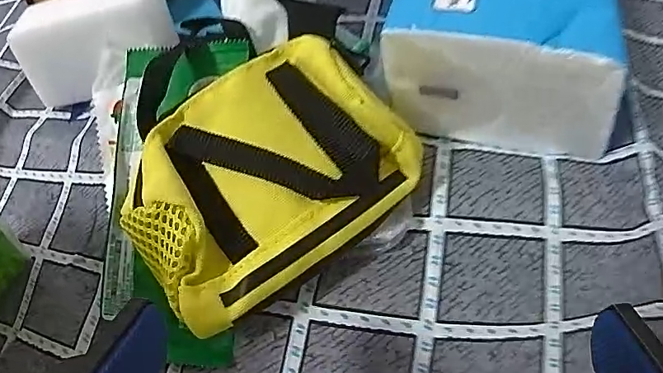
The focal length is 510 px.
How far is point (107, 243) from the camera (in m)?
0.185
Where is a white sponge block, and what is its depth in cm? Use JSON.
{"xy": [58, 39], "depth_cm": 20.3}
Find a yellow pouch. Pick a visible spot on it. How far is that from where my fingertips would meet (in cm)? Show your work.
Where the fingertips would meet: at (382, 299), depth ≈ 12.9 cm
Yellow pouch: at (283, 158), depth ≈ 17.0 cm
Forward = object depth − fingertip depth = 17.0 − 12.9 = 4.1 cm
Right of the fingertips ≈ -3.3 cm
Down from the fingertips ≈ -3.7 cm
Straight-line distance = √(forward² + right² + down²) = √(4.1² + (-3.3)² + (-3.7)²) = 6.4 cm
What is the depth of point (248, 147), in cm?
17.0
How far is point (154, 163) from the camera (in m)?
0.158
